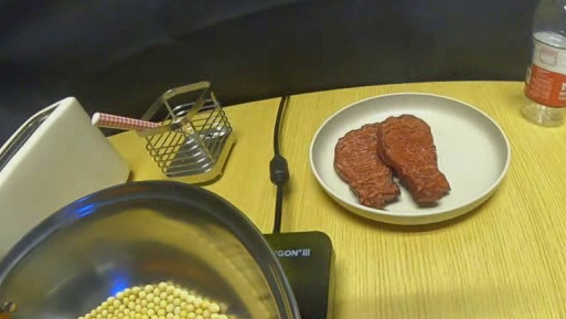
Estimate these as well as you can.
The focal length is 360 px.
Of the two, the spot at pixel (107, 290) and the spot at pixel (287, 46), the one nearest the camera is the spot at pixel (107, 290).
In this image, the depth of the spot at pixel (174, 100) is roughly 51.0 cm.
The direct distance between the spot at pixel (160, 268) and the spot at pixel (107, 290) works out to 5.8 cm.
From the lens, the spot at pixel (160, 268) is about 22.9 cm away.
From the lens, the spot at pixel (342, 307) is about 26.0 cm away.
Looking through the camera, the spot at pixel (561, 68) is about 30.7 cm away.
